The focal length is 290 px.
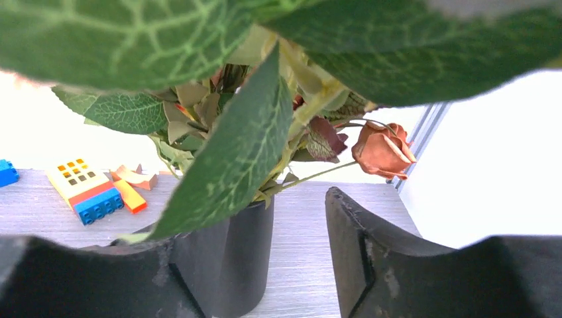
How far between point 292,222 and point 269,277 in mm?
116

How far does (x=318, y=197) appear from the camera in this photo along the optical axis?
576 millimetres

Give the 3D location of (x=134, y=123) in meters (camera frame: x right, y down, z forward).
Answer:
(-0.081, -0.020, 0.155)

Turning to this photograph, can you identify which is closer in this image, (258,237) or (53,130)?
(258,237)

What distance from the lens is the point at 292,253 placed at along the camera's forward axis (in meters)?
0.466

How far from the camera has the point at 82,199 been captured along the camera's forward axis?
0.446 m

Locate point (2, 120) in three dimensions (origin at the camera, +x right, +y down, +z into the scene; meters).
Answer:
(-0.463, -0.065, 0.471)

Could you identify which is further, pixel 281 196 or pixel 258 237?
pixel 281 196

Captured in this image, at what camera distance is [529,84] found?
384 millimetres

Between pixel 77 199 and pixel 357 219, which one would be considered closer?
pixel 357 219

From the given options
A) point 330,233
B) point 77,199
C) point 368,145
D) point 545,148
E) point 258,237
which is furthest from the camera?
point 77,199

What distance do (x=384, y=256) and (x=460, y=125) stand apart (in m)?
0.520

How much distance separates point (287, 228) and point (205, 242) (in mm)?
413

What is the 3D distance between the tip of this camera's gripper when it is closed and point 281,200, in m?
0.411

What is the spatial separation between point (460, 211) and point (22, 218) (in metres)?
0.706

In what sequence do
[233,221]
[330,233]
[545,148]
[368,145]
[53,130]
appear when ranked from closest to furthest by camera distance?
[330,233] < [368,145] < [233,221] < [545,148] < [53,130]

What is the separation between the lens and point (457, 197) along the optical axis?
49.1cm

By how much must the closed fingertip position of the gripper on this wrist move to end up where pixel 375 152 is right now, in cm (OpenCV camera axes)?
(6.7, -2.2, 4.7)

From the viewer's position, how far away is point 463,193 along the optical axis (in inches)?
18.86

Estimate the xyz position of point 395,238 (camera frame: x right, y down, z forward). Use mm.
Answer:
(32, 22, 79)

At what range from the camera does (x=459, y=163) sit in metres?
0.491

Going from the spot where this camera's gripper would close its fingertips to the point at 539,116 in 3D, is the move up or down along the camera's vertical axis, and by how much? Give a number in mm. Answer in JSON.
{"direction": "up", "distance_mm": 73}

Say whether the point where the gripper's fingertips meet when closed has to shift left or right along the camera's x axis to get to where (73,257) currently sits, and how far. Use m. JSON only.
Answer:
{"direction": "left", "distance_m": 0.028}

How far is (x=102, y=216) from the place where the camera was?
45.9 cm

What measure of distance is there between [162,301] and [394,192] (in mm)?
622

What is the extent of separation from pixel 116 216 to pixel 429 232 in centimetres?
56.7

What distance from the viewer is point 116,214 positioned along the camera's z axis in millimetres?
471
